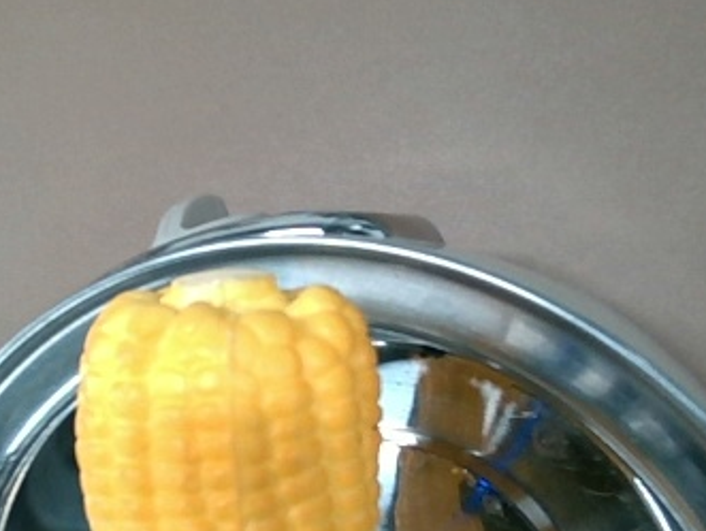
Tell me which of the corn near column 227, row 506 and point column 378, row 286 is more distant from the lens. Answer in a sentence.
That's point column 378, row 286.
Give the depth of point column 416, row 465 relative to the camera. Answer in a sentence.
Point column 416, row 465 sits about 26.0 cm away.
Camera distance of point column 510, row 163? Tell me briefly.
Roughly 30.1 cm.
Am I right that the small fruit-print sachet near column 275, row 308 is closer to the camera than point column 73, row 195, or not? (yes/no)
I can't spot any small fruit-print sachet.
